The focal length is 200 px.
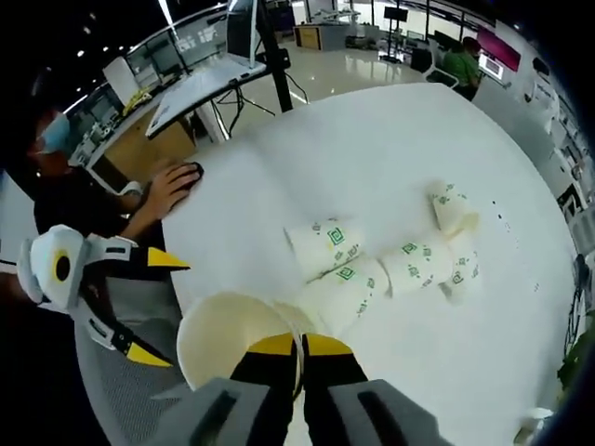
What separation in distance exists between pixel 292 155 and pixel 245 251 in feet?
0.67

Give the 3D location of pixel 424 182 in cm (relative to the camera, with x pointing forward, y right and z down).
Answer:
(29.4, 23.1, -10.4)

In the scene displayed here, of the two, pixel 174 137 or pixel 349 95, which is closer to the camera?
pixel 349 95

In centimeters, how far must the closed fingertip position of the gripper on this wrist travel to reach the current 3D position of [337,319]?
5.9

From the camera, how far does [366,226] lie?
0.904 feet

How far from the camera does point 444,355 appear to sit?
0.597 ft

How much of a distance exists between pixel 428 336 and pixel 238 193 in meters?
0.38

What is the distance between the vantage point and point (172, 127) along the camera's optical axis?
3.889 ft

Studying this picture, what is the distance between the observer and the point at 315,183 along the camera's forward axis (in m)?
0.32

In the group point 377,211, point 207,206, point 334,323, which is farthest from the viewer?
point 207,206

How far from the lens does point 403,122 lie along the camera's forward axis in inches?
14.57

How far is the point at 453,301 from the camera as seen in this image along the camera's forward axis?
21.1cm

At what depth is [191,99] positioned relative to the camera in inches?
10.38

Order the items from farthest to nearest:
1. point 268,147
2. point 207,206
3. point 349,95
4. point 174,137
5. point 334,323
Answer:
point 174,137, point 349,95, point 268,147, point 207,206, point 334,323

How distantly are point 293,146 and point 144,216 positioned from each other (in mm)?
349

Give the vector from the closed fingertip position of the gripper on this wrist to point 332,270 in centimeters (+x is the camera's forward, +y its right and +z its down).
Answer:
(8.7, 2.7, -2.0)

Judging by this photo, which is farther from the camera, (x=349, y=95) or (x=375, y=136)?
(x=349, y=95)

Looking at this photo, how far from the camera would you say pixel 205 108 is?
127.0 cm

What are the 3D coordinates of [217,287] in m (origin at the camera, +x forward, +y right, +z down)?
(0.268, -0.121, 0.072)

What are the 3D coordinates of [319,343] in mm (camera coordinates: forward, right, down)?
(97, 12, 58)

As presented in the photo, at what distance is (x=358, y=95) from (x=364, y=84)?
2.30 metres

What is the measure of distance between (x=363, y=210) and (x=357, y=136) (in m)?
0.19

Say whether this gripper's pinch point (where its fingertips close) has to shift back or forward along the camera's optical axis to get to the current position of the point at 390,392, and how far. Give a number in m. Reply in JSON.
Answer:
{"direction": "back", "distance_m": 0.081}

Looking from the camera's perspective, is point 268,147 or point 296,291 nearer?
point 296,291

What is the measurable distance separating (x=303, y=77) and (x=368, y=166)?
2808mm

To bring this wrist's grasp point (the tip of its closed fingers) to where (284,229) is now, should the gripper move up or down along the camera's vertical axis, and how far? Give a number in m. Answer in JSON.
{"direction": "up", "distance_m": 0.071}

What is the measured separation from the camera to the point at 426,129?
35.5 centimetres
